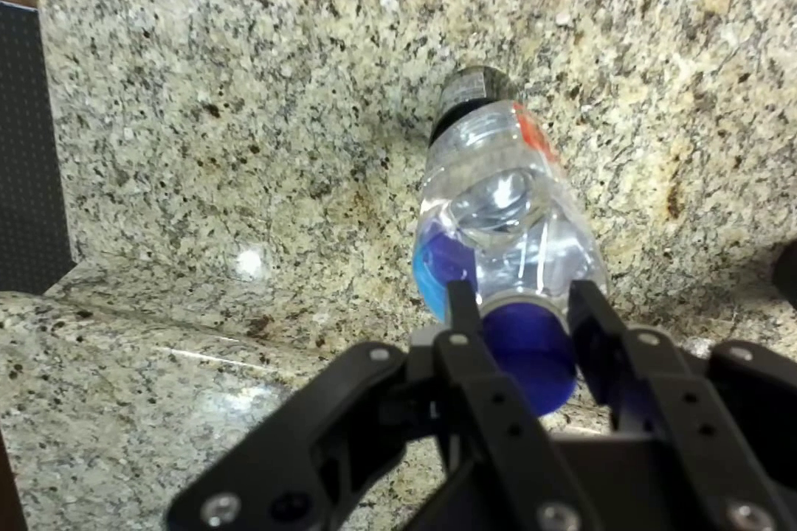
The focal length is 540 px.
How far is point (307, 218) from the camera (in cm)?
47.1
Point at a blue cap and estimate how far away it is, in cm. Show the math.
Position in the image: (531, 354)
Edges: (506, 304), (563, 403)
Size in pixels = √((563 - 506)² + (403 - 304)²) = 114 px
True size ≈ 3.3 cm
Distance from the camera = focal length × true size / size in pixels = 540 × 3.3 / 114 = 15.6 cm
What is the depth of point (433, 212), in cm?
20.8
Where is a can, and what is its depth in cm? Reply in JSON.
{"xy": [471, 85], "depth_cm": 34.0}
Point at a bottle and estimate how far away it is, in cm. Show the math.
Position in the image: (505, 192)
Edges: (417, 284), (579, 206)
Size in pixels = √((579 - 417)² + (284 - 206)²) = 180 px
True size ≈ 6.6 cm
Distance from the camera = focal length × true size / size in pixels = 540 × 6.6 / 180 = 19.8 cm
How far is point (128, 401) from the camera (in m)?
0.431
